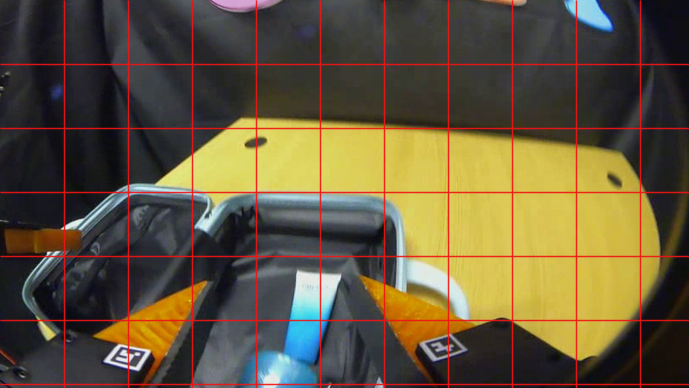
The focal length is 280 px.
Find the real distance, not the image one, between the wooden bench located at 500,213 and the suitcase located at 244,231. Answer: Approximately 395mm.
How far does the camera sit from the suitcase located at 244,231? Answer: About 349mm from the camera.
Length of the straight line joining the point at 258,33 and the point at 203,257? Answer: 518mm
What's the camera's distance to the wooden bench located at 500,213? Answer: Roughly 395mm from the viewpoint.
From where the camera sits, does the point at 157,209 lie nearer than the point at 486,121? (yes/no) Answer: Yes.
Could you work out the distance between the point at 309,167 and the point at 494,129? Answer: Best guess: 444mm.
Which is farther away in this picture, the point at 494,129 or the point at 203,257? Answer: The point at 494,129 is the farther one.
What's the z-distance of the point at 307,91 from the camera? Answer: About 575mm from the camera.
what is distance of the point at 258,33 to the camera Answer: The depth is 471mm.
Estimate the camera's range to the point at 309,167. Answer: That's 511mm.
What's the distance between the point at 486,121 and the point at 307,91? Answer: Roughly 429mm in a straight line.
